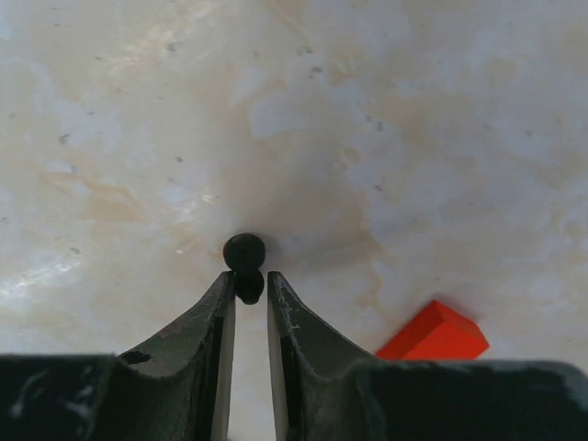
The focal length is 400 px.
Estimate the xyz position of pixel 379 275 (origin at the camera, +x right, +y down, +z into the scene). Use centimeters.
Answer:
(3.4, 2.2, 16.3)

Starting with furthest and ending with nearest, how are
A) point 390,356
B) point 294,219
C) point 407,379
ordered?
point 390,356, point 294,219, point 407,379

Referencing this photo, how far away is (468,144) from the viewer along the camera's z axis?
0.138 meters

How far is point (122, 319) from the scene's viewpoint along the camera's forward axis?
0.171 metres

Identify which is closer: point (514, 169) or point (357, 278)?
point (514, 169)

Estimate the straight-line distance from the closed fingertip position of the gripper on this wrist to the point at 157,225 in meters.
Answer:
0.041

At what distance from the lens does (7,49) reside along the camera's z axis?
0.118m

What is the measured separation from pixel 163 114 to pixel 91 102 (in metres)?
0.024

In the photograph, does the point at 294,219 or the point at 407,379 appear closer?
the point at 407,379

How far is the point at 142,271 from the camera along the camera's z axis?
0.159 meters

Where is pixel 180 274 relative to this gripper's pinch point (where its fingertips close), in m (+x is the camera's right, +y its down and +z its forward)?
(-0.031, 0.001, 0.013)

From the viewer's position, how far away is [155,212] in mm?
147

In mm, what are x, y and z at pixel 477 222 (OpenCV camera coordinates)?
(68, 1, 153)

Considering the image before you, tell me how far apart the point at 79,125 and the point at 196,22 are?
53 mm

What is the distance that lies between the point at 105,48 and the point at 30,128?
0.040 meters

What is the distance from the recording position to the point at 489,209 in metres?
0.150

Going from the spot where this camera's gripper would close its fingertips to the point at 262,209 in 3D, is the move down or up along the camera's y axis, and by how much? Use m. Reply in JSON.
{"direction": "up", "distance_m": 0.026}

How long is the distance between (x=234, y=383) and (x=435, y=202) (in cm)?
12.6

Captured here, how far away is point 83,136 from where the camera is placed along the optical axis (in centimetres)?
13.2

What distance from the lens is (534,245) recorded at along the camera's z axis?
0.519 ft

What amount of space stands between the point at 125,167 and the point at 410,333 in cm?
13.3

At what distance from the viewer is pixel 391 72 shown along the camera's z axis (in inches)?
4.97

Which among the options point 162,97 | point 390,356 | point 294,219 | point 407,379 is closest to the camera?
point 407,379

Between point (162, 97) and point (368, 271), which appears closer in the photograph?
point (162, 97)

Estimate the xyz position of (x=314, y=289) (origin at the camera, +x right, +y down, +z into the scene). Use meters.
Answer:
(0.008, 0.029, 0.166)

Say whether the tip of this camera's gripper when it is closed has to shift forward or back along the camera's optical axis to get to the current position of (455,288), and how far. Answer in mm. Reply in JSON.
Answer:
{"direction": "forward", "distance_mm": 19}

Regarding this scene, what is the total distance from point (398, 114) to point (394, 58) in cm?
1.7
